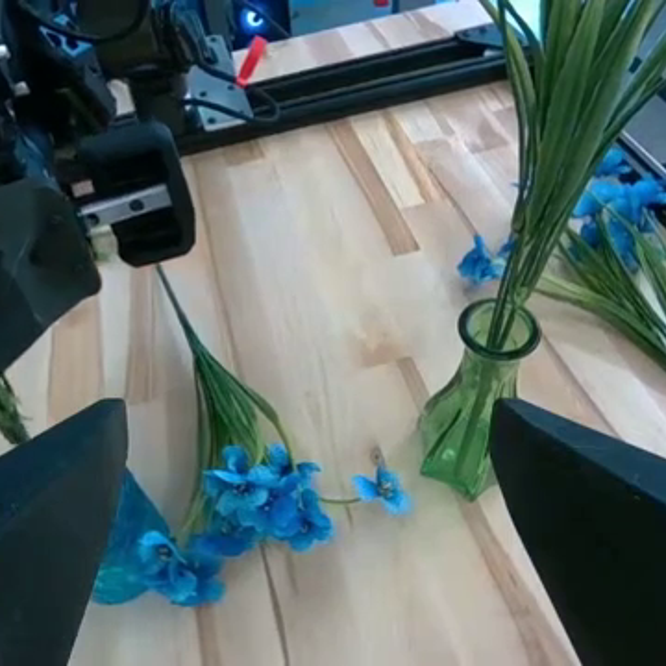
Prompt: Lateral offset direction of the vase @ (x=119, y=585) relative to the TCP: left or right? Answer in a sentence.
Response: Relative to the gripper, the vase @ (x=119, y=585) is on the left.

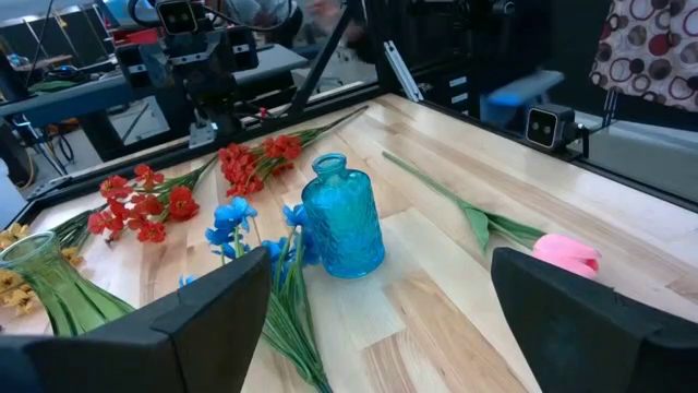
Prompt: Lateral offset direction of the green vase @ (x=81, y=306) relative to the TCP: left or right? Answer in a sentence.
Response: Relative to the gripper, the green vase @ (x=81, y=306) is on the left.

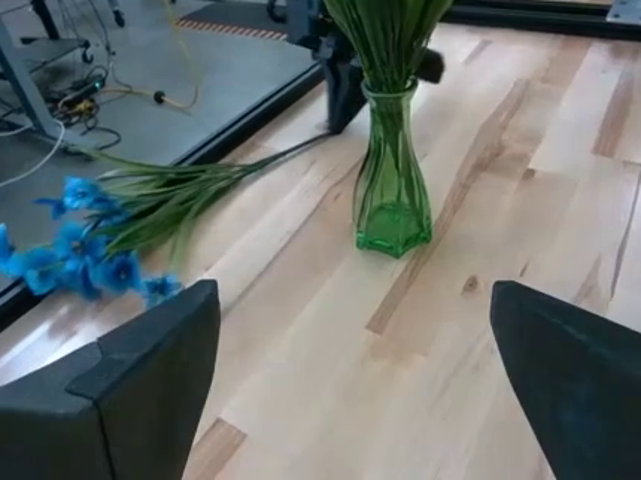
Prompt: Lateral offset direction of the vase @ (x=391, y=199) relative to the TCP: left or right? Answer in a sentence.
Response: Relative to the gripper, the vase @ (x=391, y=199) is on the right.

